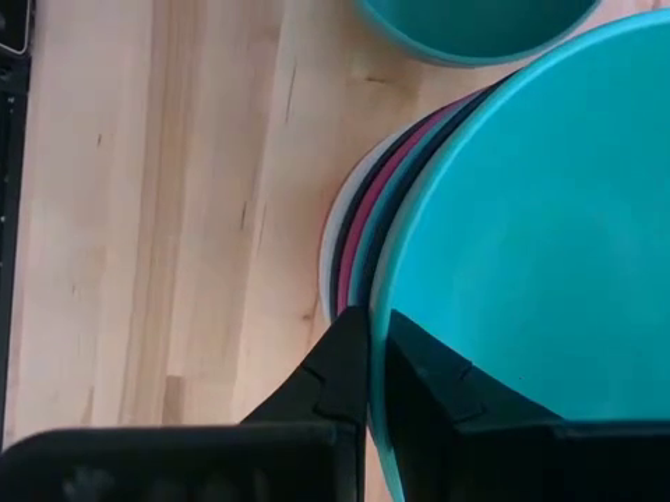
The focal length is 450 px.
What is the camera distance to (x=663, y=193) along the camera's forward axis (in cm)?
13.9

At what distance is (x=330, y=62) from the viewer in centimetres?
27.7

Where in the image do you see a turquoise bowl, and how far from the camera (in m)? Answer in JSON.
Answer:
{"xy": [564, 237], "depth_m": 0.147}

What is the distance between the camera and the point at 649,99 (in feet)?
0.388

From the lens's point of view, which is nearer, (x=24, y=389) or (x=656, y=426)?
(x=656, y=426)

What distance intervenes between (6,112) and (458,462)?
315 millimetres

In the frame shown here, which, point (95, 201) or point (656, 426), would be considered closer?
point (656, 426)

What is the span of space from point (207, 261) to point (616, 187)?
0.223 m

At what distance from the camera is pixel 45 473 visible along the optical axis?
0.035 m

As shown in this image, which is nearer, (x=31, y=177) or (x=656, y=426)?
(x=656, y=426)

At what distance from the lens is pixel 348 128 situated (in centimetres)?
28.2

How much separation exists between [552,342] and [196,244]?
20.9cm

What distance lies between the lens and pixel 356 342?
84 millimetres

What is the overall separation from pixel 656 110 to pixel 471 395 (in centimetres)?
10.5

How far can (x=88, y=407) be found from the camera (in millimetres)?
289

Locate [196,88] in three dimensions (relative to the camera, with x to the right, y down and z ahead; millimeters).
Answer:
(-83, -98, 273)

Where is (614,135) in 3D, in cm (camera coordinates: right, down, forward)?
(8.0, -3.3, 12.8)

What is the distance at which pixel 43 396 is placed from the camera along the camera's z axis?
28.7cm
